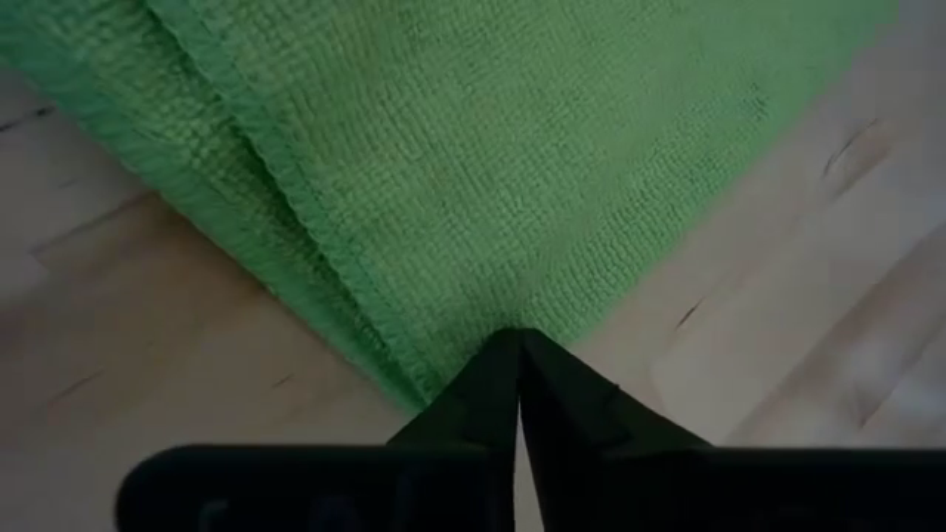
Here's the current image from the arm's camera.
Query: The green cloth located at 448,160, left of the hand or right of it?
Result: left
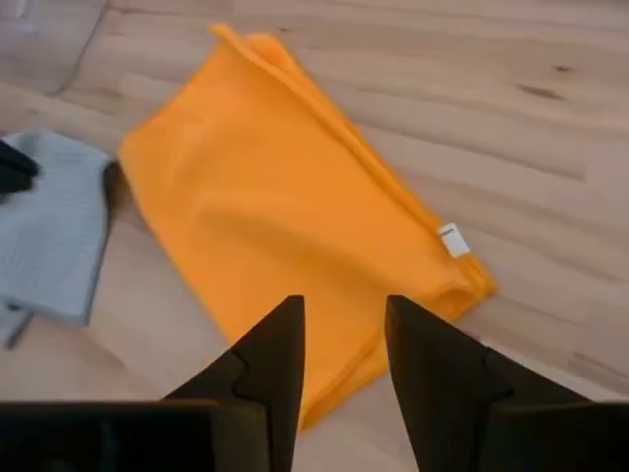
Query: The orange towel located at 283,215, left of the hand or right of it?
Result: left
